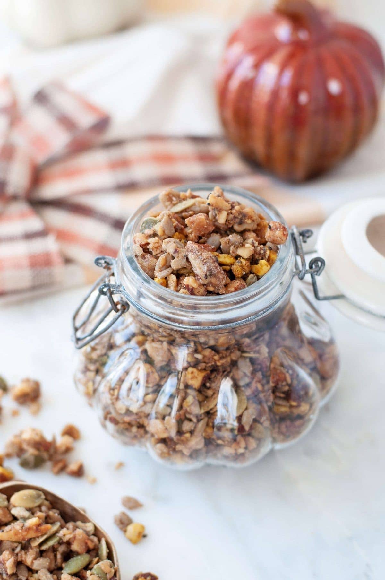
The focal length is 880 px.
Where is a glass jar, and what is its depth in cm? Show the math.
Location: (204, 358)
Endpoints: (79, 344), (336, 372)
Span in pixels = sqrt((336 - 79)**2 + (372 - 344)**2) = 259 px
Physical span ~ 10.9 cm
Depth = focal length * physical span / span in pixels = 880 * 10.9 / 259 = 37.0 cm
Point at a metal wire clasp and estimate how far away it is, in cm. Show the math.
Location: (113, 306)
Endpoints: (81, 347), (114, 259)
Span in pixels = sqrt((114 - 81)**2 + (347 - 259)**2) = 94 px
Physical span ~ 4.0 cm
Depth = focal length * physical span / span in pixels = 880 * 4.0 / 94 = 37.4 cm
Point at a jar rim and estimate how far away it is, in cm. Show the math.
Location: (210, 301)
Endpoints: (123, 270), (291, 268)
Span in pixels = sqrt((291 - 123)**2 + (270 - 268)**2) = 168 px
Physical span ~ 6.7 cm
Depth = focal length * physical span / span in pixels = 880 * 6.7 / 168 = 35.1 cm
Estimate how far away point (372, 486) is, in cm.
39.7
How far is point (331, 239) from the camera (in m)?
0.392
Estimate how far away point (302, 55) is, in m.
0.516
